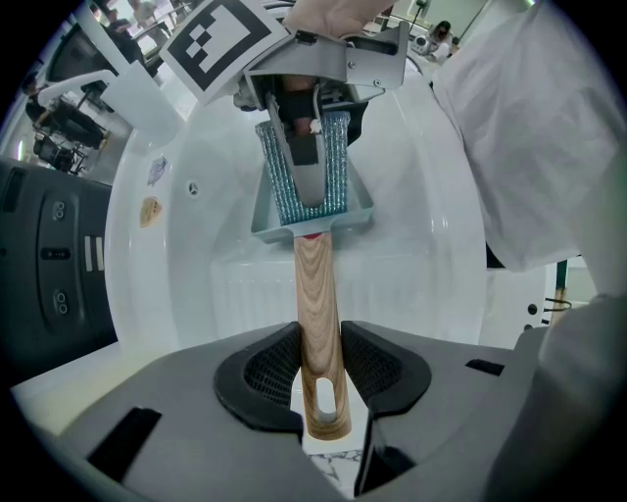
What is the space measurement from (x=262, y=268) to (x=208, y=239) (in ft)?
0.321

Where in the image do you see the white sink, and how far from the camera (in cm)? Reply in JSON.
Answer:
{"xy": [421, 196], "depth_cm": 16.5}

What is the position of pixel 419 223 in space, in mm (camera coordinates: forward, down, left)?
(160, -35, -126)

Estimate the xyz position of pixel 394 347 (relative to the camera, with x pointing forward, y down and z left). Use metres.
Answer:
(0.061, 0.048, -0.038)

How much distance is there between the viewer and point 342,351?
0.332ft

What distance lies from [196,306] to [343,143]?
0.807 ft

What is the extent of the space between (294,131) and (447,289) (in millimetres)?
219

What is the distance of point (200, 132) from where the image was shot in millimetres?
147

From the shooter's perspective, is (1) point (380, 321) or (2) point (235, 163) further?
(2) point (235, 163)

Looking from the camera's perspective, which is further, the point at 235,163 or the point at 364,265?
the point at 235,163

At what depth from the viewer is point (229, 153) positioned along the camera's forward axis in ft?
0.727

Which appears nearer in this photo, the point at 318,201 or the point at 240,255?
the point at 318,201

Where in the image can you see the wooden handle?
(315, 313)

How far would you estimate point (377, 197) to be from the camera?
17.4 centimetres

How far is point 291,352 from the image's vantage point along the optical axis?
9.4cm

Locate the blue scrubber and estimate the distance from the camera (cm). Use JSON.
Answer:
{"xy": [336, 168], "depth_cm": 12.9}

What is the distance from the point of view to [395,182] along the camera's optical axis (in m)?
0.175

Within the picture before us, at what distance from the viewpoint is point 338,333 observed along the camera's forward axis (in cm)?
10.5

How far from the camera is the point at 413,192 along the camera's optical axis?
0.168 metres

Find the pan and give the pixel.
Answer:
(361, 211)

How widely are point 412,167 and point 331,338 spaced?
9.24 inches
